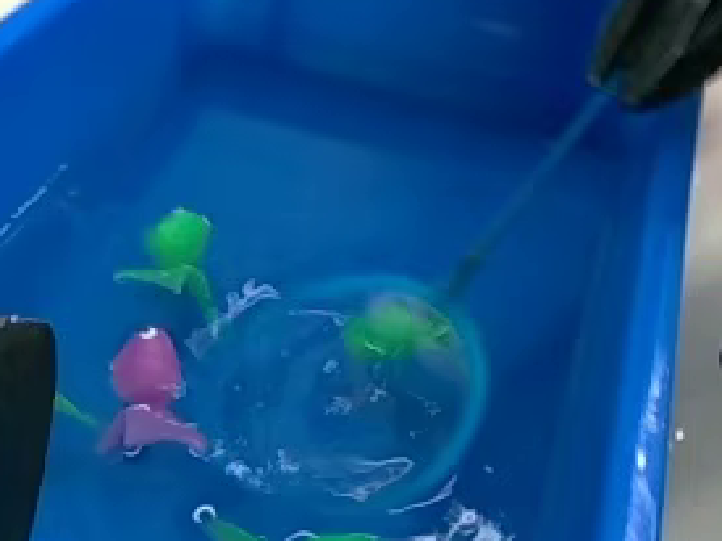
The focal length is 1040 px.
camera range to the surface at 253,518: 21.5 cm
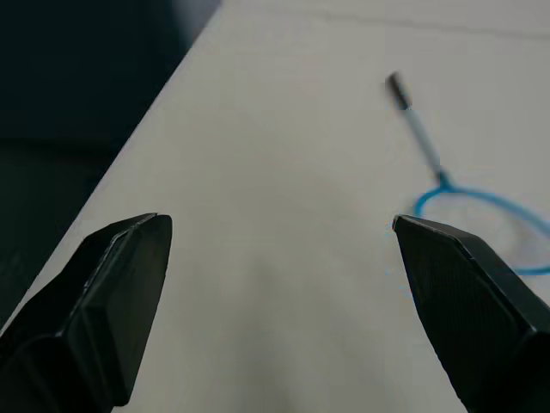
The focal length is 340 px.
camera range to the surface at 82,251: 6.9 cm
